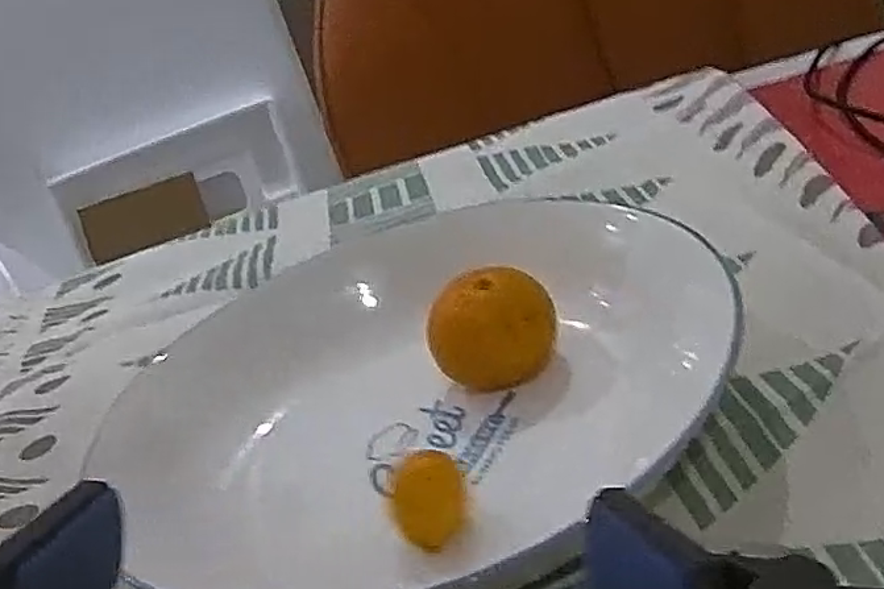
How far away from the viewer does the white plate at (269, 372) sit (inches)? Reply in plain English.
The white plate at (269, 372) sits 14.3 in from the camera.
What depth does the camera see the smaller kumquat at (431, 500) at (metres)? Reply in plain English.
From where the picture was taken, the smaller kumquat at (431, 500) is about 0.258 m away.
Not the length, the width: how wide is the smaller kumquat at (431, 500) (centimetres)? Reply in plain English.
From the image, the width of the smaller kumquat at (431, 500) is estimated at 2.3 cm.
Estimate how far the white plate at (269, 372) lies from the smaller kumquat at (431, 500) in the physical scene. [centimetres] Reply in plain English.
The vector from the smaller kumquat at (431, 500) to the white plate at (269, 372) has a length of 12.0 cm.
